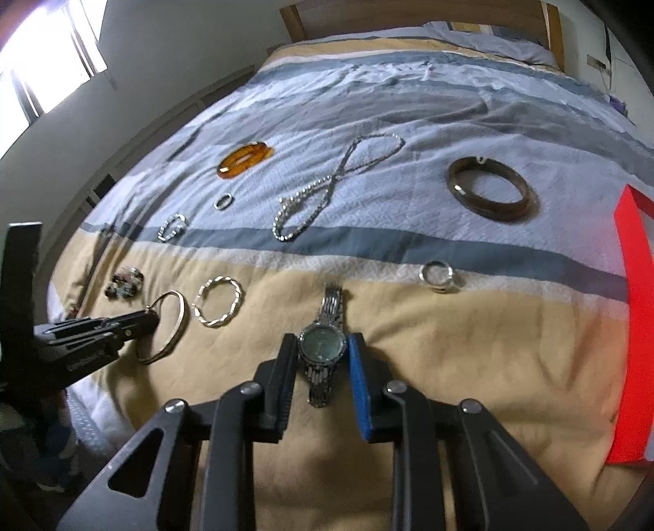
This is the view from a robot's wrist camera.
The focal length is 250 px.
Q: How long would a straight line from the silver watch located at column 323, row 345 to the spot at column 247, row 387 be, in cm?
A: 5.3
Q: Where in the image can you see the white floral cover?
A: White floral cover not visible
Q: Between the spot at column 179, row 146 and the spot at column 122, row 219, which is nearer the lens?
A: spot at column 122, row 219
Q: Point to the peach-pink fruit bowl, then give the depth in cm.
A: Not in frame
Q: If I'm looking through this camera, how far away is the spot at column 315, row 353, in cm?
A: 11.8
